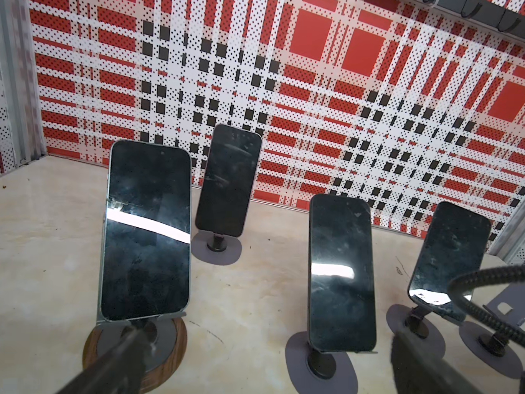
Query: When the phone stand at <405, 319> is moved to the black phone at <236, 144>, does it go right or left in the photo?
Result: left
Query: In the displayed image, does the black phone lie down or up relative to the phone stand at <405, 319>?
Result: up
